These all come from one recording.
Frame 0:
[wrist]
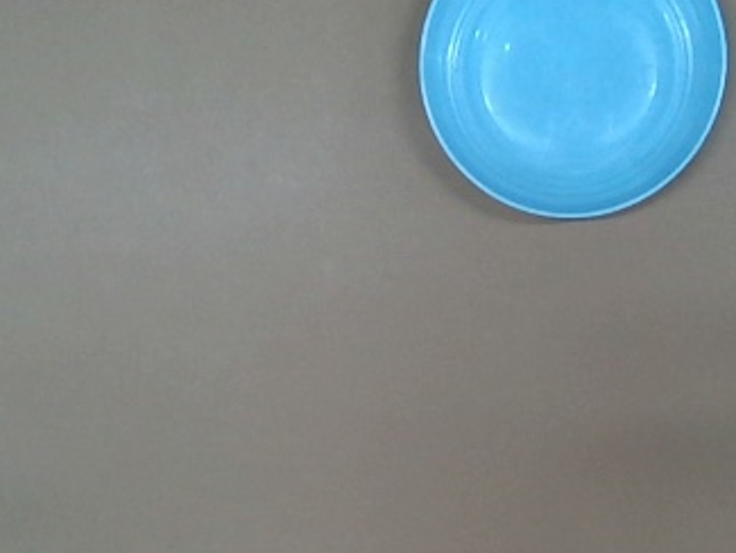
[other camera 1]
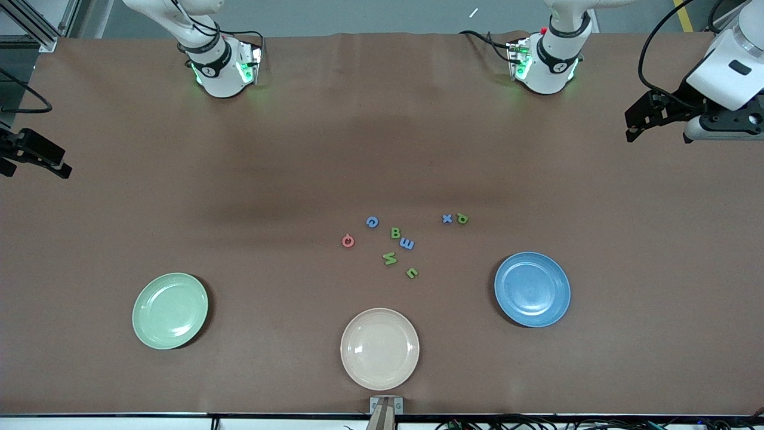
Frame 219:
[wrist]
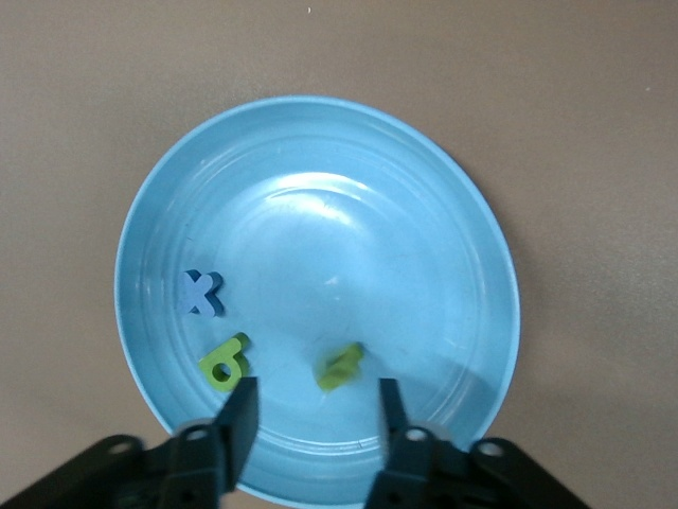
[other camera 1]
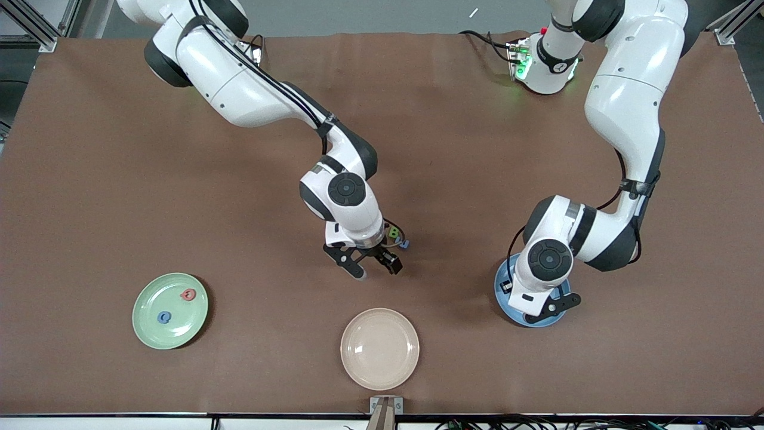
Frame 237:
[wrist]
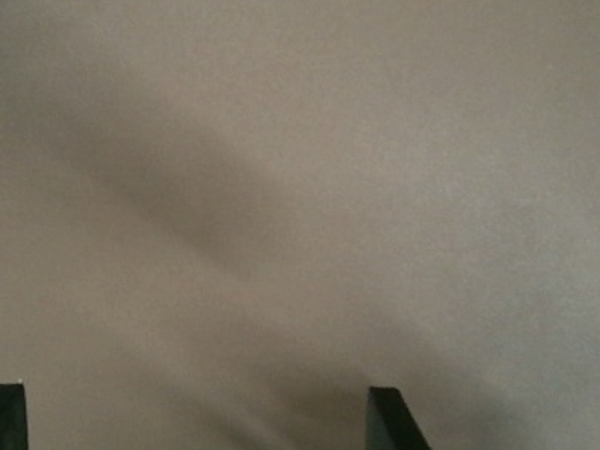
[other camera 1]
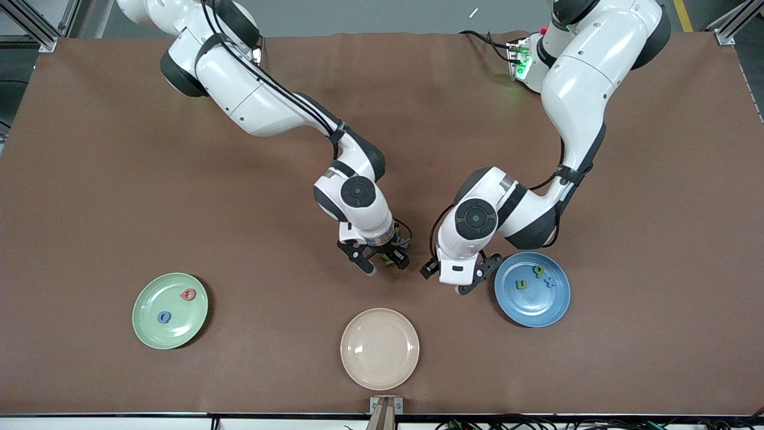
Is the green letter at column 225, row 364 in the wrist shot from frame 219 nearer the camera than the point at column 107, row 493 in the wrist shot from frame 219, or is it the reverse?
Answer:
point at column 107, row 493 in the wrist shot from frame 219
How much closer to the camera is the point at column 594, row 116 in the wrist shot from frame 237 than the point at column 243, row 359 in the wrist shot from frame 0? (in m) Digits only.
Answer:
0.410
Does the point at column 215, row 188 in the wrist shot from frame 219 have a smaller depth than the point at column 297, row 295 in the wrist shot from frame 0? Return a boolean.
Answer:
true
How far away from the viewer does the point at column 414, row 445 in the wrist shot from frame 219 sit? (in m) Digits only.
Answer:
0.111
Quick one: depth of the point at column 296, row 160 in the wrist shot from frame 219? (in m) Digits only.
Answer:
0.200
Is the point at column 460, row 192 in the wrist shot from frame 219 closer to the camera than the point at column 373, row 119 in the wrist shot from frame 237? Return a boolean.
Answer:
true
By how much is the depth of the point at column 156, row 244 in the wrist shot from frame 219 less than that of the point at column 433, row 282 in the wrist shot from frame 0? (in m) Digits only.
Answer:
0.401
